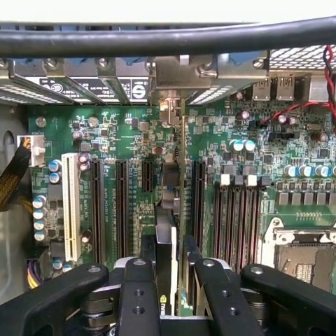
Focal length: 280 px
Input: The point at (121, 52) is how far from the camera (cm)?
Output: ~7 cm
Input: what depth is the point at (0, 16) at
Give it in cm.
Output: ~6 cm
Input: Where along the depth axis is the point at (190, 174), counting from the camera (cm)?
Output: ~23 cm
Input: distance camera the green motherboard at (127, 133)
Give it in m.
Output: ~0.22 m
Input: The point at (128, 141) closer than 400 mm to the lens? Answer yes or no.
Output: yes
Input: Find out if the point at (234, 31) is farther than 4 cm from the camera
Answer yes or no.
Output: yes
